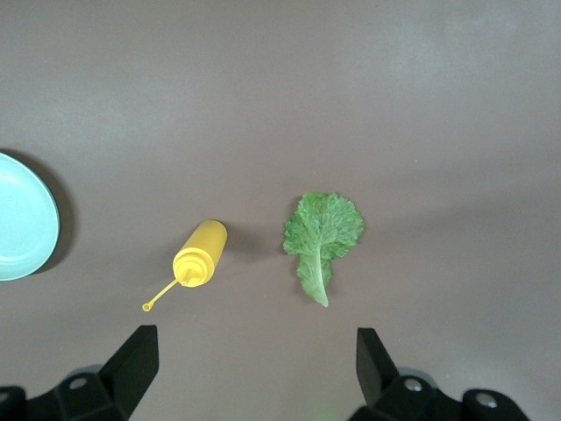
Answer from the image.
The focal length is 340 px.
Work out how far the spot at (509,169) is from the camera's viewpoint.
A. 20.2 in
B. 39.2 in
A
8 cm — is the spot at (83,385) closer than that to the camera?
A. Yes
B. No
B
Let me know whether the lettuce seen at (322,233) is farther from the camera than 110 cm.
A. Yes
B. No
B
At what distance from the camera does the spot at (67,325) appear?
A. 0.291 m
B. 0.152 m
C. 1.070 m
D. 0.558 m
D
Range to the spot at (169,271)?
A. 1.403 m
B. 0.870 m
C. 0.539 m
C
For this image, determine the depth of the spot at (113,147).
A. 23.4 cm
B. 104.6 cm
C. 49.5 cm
C
